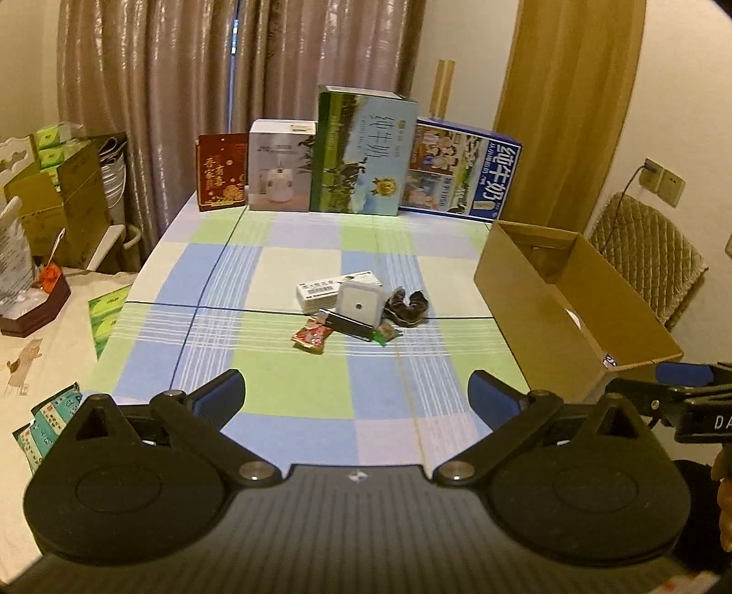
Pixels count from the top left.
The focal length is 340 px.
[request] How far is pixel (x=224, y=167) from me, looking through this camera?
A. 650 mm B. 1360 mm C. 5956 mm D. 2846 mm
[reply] A.
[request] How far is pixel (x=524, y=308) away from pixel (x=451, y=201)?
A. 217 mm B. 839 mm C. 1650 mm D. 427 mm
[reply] D.
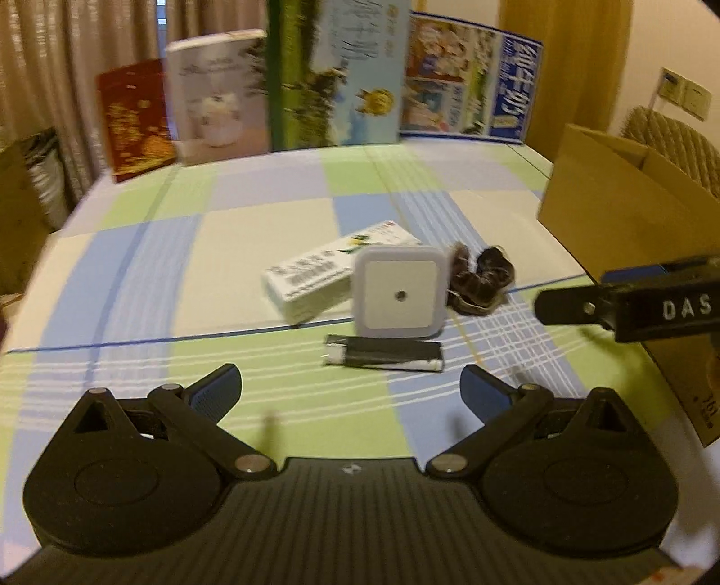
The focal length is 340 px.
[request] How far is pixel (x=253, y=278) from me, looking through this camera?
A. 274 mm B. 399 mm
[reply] A.
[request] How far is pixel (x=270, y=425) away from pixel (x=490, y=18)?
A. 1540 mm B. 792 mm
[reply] B.
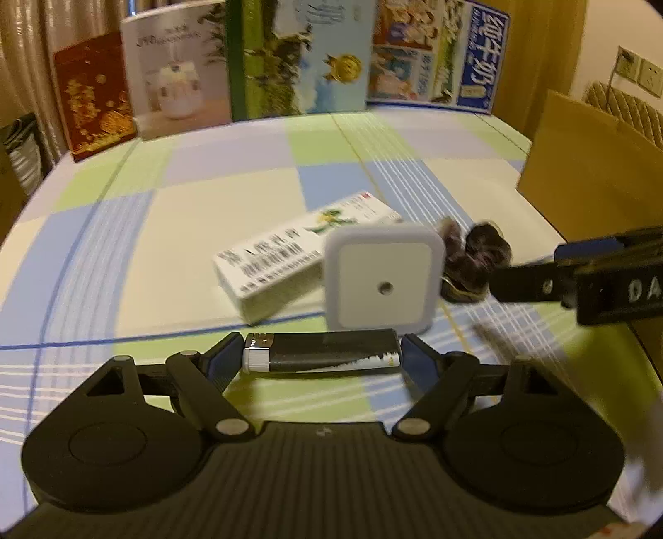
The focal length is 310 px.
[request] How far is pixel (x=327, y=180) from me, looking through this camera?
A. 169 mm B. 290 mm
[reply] B.
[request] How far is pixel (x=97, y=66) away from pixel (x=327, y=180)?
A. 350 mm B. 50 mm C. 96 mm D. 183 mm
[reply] A.
